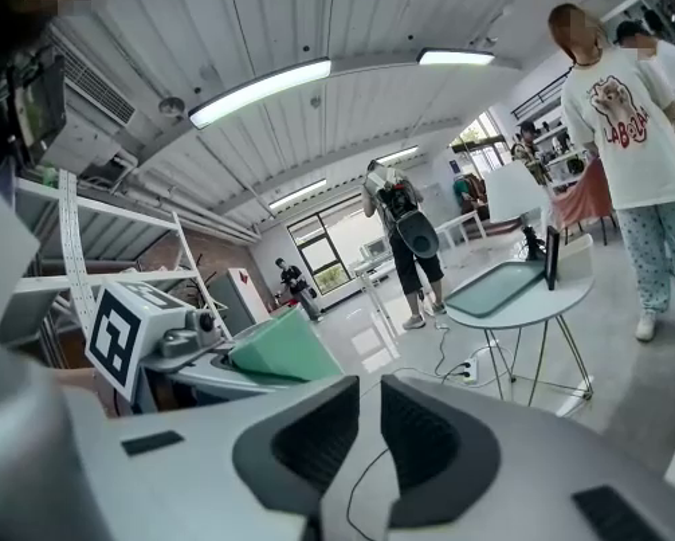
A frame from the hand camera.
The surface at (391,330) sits 2.21 metres from the camera.
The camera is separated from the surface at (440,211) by 4.18 metres.
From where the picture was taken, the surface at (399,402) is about 0.08 metres away.
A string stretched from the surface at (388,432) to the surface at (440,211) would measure 4.93 metres.
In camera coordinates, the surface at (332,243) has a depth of 4.48 metres.
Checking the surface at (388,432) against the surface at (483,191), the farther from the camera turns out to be the surface at (483,191).
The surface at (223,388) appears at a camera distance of 0.10 metres.
